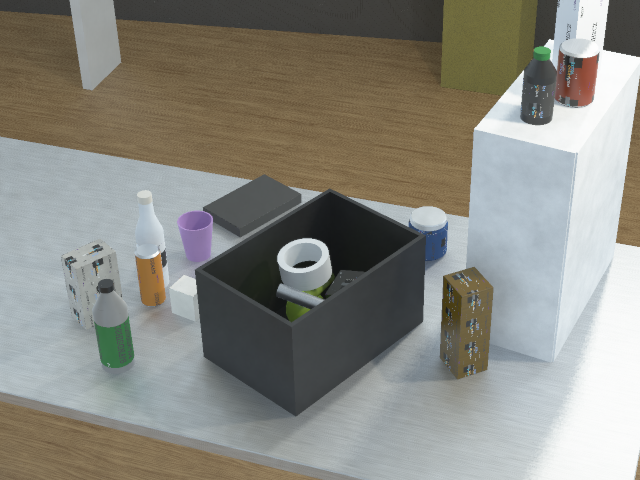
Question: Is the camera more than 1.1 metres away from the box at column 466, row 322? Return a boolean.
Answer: True

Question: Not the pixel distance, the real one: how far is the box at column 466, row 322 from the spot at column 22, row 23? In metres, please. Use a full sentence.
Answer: Measured point to point, the box at column 466, row 322 and the spot at column 22, row 23 are 4.21 metres apart.

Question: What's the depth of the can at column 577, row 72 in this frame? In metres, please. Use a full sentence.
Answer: The camera sees the can at column 577, row 72 at a depth of 2.22 metres.

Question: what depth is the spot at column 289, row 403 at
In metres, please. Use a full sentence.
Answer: As far as I can tell, the spot at column 289, row 403 is 2.30 metres from the camera.

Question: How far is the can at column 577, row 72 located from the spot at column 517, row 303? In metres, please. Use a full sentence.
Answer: The real-world distance between the can at column 577, row 72 and the spot at column 517, row 303 is approximately 0.47 metres.

